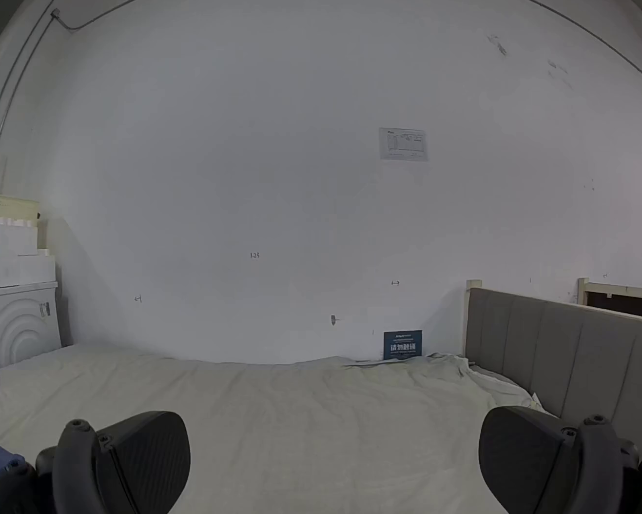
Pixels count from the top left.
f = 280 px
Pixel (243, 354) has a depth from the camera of 1.179m.
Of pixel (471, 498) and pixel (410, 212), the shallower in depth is pixel (471, 498).
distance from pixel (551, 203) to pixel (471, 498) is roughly 1.499m
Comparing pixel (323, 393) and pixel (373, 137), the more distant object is pixel (373, 137).
